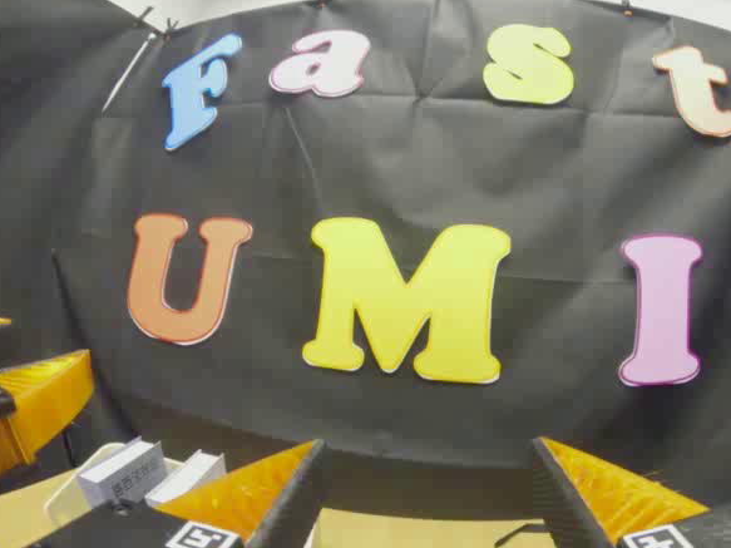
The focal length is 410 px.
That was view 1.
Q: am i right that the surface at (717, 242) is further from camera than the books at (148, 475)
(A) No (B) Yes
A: B
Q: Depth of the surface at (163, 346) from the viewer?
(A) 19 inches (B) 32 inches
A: B
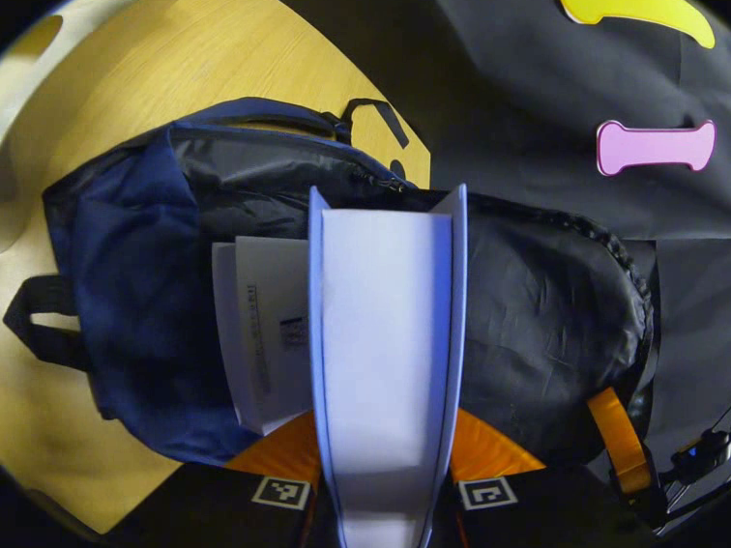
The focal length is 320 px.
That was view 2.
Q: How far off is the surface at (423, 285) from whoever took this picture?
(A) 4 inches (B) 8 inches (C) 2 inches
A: A
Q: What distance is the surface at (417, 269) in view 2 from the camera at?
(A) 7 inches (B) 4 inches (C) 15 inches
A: B
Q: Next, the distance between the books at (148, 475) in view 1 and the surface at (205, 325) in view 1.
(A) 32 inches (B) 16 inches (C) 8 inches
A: B
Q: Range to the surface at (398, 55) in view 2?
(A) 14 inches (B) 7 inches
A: A
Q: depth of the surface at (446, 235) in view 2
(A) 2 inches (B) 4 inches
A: B
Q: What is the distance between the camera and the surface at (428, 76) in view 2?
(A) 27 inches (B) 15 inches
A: B
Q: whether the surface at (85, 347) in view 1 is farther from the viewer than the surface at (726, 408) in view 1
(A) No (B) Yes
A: B
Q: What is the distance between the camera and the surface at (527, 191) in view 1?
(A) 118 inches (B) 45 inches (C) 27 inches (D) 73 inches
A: C
